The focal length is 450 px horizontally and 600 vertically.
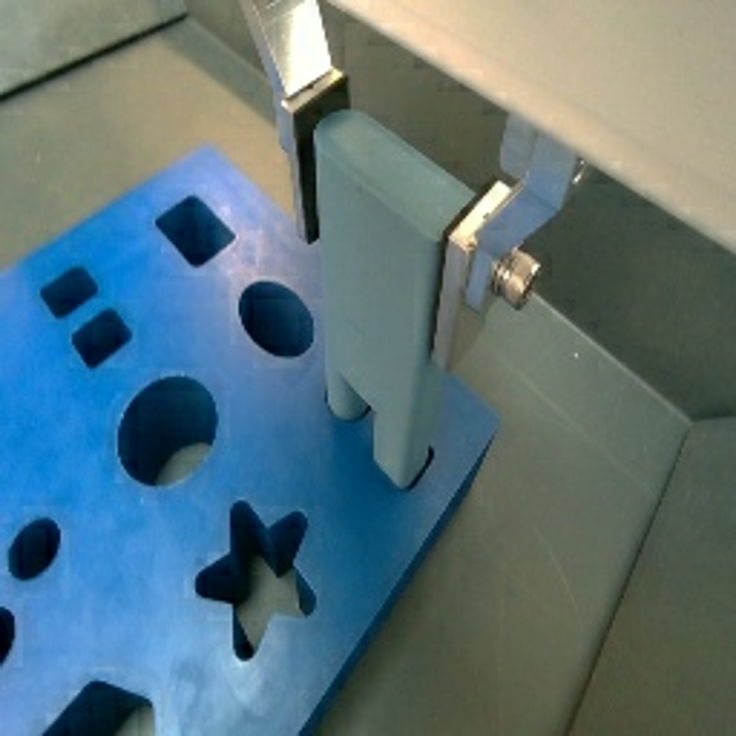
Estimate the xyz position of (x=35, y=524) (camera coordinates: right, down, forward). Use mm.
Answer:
(-128, 47, 176)

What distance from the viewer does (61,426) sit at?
0.636 ft

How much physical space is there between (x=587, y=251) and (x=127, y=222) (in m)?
0.278

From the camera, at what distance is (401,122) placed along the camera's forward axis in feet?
1.106

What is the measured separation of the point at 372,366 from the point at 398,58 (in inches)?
9.07

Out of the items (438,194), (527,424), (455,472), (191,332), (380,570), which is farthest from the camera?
(527,424)

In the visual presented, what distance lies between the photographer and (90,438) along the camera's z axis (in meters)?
0.193

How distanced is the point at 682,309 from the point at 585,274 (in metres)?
0.055

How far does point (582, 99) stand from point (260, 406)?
0.164 meters

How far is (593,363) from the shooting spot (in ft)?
0.958

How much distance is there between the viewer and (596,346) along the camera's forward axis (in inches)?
11.71

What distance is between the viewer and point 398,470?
17.9 centimetres

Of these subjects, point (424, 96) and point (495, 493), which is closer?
point (495, 493)

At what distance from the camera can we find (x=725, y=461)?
241 millimetres

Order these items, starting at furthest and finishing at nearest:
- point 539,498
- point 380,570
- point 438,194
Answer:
point 539,498 → point 380,570 → point 438,194

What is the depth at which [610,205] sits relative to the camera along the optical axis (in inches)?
10.37

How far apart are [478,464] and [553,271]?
142 mm

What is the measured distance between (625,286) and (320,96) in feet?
0.751

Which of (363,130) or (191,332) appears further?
(191,332)

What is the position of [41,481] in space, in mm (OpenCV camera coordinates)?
(-131, 35, 182)

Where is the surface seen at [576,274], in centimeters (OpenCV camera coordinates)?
(14.1, -4.6, 29.1)

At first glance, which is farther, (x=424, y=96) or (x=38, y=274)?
(x=424, y=96)

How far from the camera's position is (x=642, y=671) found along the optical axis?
0.196 meters
